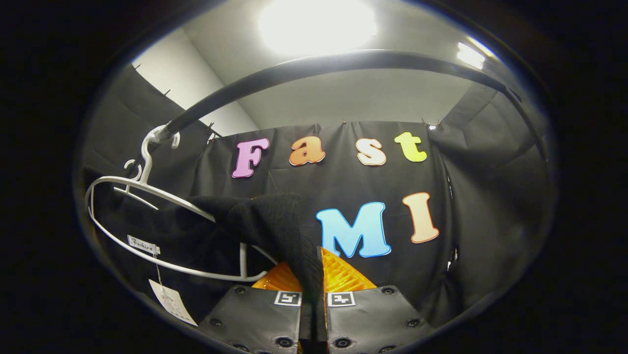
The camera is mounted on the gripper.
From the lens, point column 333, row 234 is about 68.9cm away.
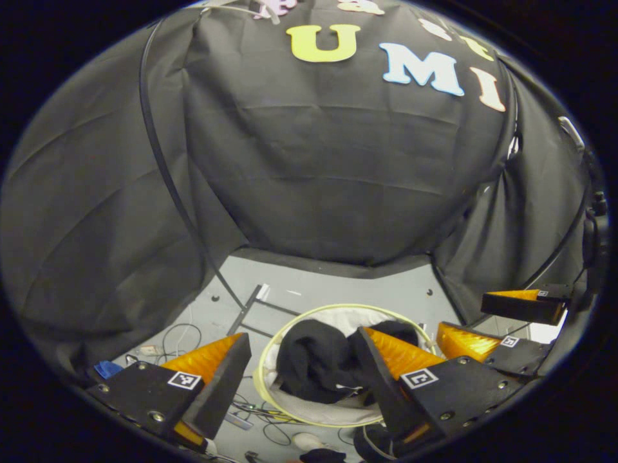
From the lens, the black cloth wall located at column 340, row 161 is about 78.6cm away.
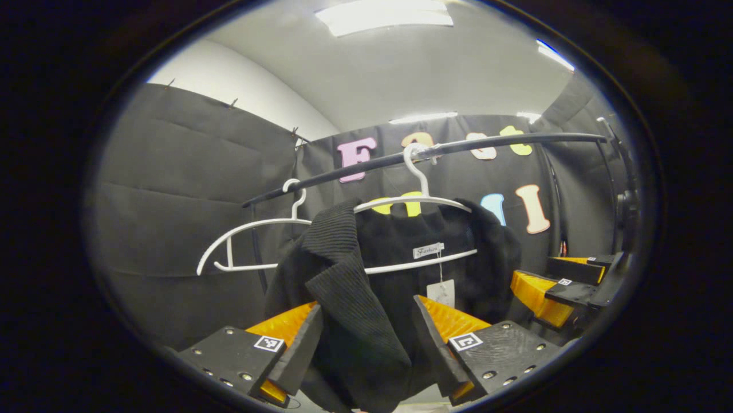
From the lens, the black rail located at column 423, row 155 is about 27.0cm away.
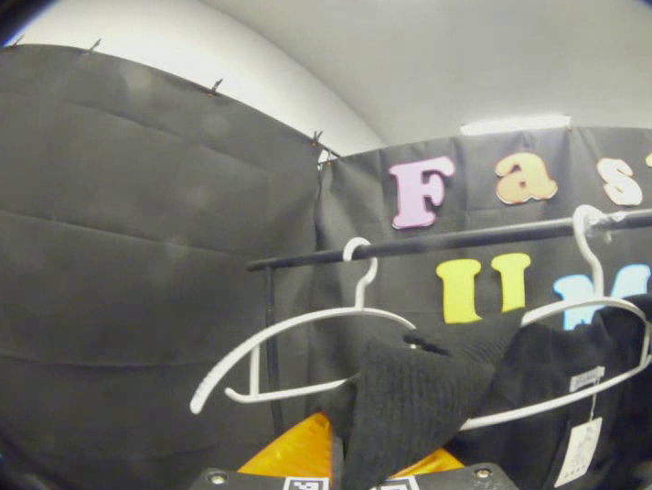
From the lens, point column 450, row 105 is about 252.7cm away.
